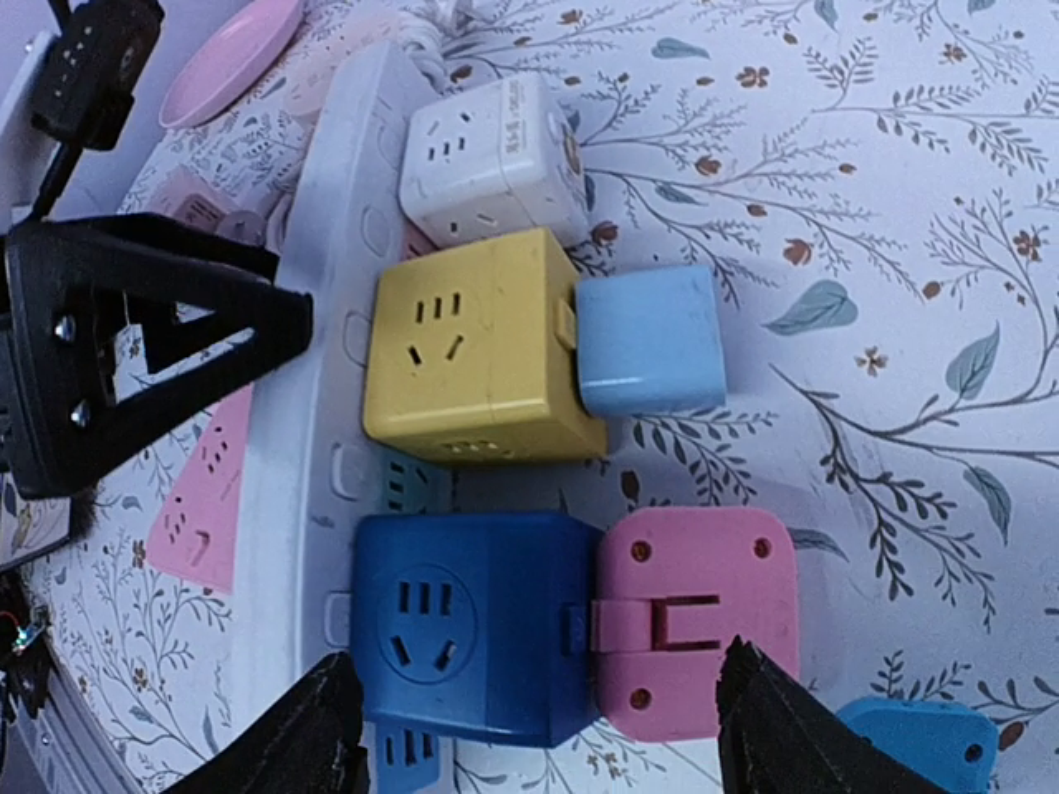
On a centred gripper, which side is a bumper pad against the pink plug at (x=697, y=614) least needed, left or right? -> Left.
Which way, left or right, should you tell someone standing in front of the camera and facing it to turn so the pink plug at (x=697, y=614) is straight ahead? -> Left.
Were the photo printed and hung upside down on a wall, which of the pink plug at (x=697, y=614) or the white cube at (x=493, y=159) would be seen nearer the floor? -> The white cube.
